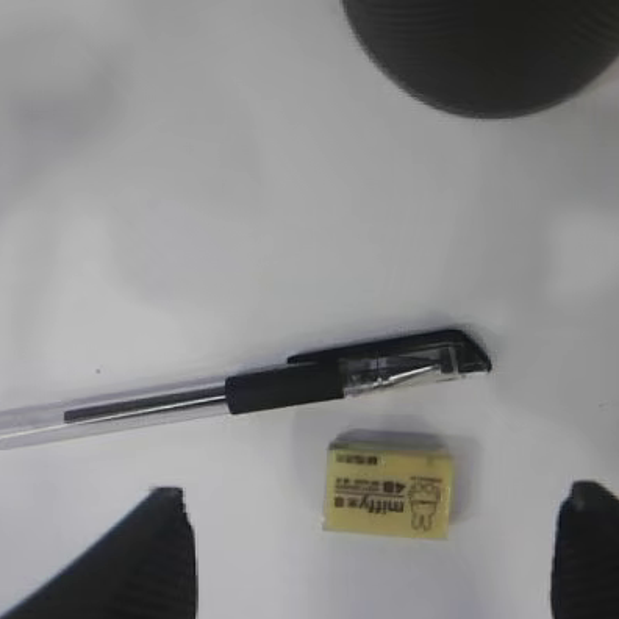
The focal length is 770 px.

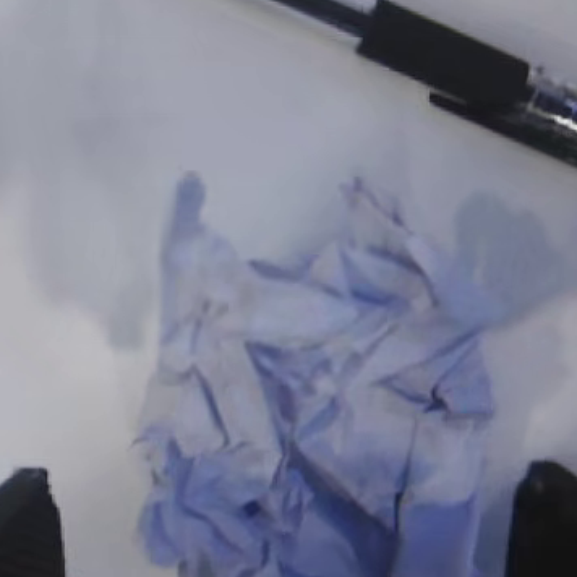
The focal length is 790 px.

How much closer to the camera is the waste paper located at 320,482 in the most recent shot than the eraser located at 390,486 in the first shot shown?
6.4 centimetres
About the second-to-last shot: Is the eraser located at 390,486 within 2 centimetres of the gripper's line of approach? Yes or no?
no
